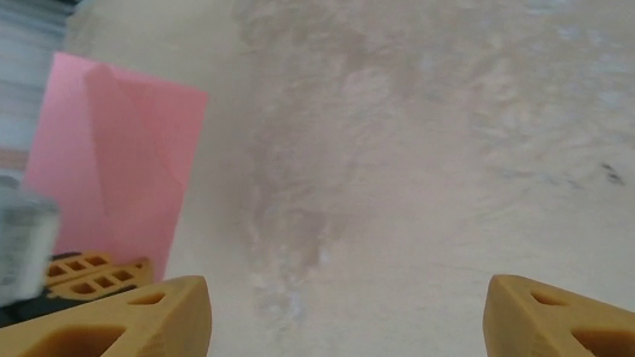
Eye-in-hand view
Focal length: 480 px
**Should you shift left or right to be lined up with the paper at pixel (108, 198)?**
left

**How far does the TCP still need to travel forward to reach the level of the paper at pixel (108, 198) in centimetres?**
roughly 15.3 centimeters

